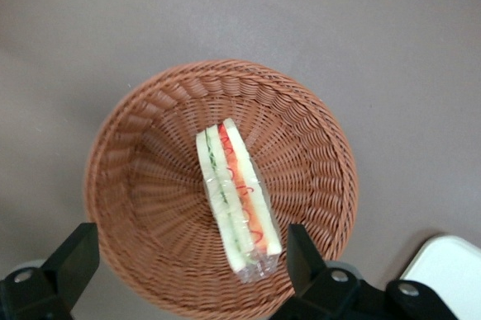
Question: To protect a centred gripper from the cream-white tray at pixel x=448, y=270, on which side should a bumper pad go, left or right?
Answer: right

Question: Which side should I shove the round reddish-brown wicker basket at pixel x=151, y=195 from, left or right, so it slides out of the frame across the closer side edge?
Answer: right

